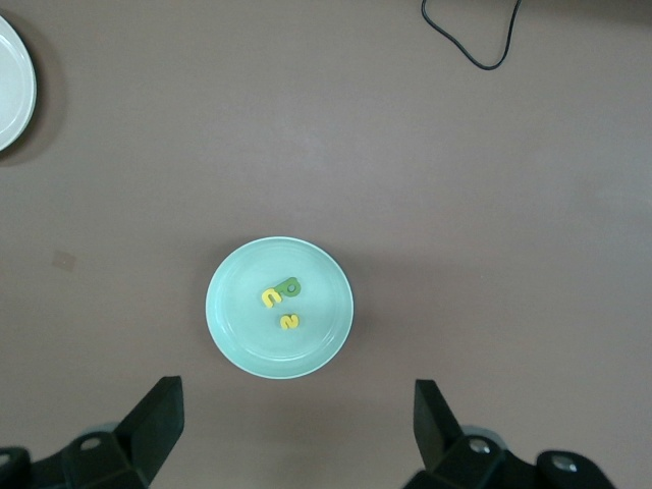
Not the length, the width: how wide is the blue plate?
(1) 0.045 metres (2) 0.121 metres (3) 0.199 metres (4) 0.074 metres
(3)
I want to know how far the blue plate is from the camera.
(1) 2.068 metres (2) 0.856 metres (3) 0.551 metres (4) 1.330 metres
(3)
